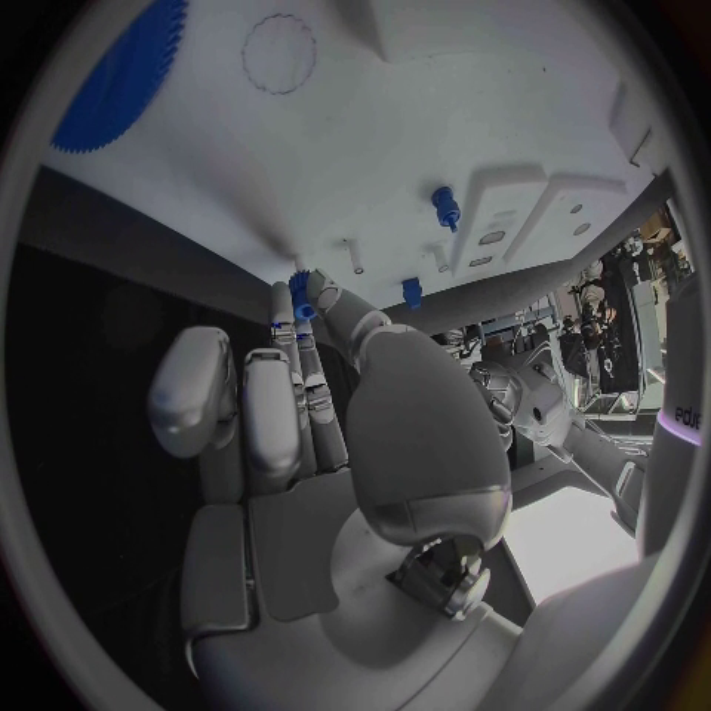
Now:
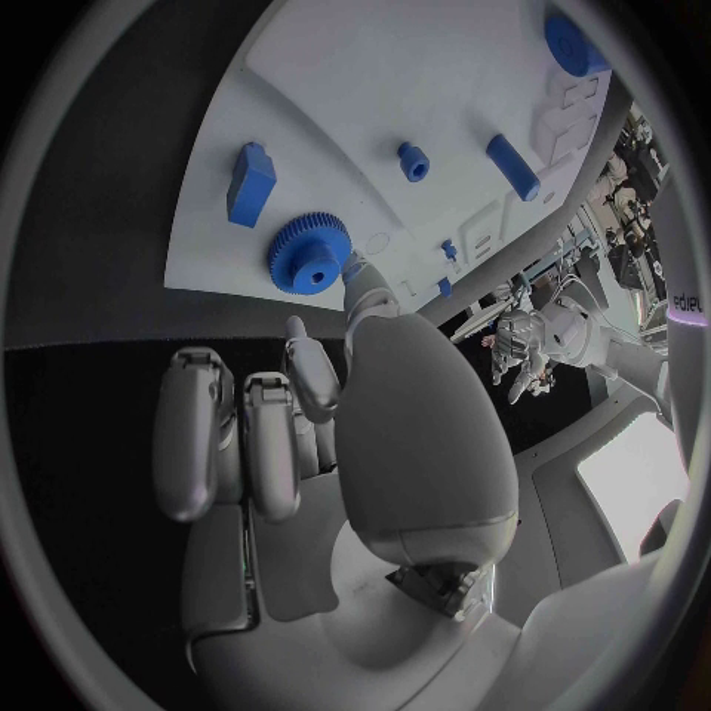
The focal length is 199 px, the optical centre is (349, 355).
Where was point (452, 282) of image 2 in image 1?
[421, 292]
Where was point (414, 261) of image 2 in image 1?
[374, 198]
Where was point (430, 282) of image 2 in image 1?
[392, 272]
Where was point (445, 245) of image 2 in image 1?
[440, 196]
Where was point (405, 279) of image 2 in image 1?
[350, 237]
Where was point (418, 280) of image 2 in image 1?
[374, 257]
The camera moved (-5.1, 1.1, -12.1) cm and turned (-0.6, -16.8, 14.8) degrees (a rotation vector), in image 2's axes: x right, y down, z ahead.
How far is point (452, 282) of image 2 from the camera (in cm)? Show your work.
In image 1: (421, 292)
Lens distortion: too large to triangulate
Estimated depth ≈ 32.8 cm
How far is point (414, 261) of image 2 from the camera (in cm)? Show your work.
In image 1: (374, 198)
Lens distortion: too large to triangulate
Estimated depth ≈ 21.4 cm
